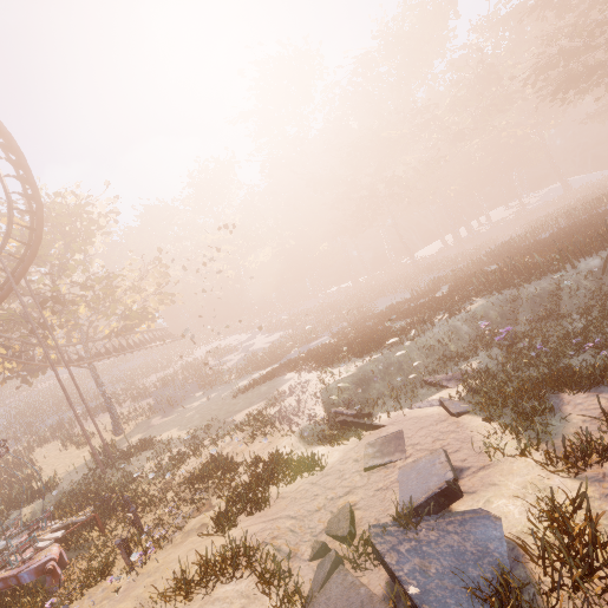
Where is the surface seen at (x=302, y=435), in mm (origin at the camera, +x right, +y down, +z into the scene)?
(-75, 4305, 12095)

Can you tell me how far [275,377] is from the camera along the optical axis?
77.0 feet

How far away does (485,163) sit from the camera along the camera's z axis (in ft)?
268

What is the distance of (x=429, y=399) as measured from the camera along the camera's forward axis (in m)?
11.4

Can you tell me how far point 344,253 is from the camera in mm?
69848

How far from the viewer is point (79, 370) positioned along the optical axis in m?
68.8

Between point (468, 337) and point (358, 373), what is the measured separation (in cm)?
475

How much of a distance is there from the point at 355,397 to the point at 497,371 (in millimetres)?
5013

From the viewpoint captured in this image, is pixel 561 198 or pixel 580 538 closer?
pixel 580 538

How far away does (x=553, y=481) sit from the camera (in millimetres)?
5870

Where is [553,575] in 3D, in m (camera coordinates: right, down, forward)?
(2.71, 2.99, 4.16)

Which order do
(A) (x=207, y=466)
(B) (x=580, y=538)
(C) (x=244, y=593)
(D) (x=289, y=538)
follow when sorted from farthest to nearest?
(A) (x=207, y=466), (D) (x=289, y=538), (C) (x=244, y=593), (B) (x=580, y=538)

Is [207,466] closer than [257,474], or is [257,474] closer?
[257,474]

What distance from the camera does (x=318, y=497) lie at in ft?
27.5

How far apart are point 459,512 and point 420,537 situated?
2.64ft

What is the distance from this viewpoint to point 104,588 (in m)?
7.64

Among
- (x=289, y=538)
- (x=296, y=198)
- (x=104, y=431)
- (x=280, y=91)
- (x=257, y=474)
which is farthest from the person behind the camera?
(x=280, y=91)

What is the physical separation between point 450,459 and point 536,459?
1565 millimetres

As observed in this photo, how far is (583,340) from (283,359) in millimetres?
24294

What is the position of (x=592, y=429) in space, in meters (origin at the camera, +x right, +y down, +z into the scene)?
(4.92, 2.18, 6.76)

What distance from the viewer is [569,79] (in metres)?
37.0

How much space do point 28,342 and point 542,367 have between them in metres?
31.4

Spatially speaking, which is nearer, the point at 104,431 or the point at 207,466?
the point at 207,466
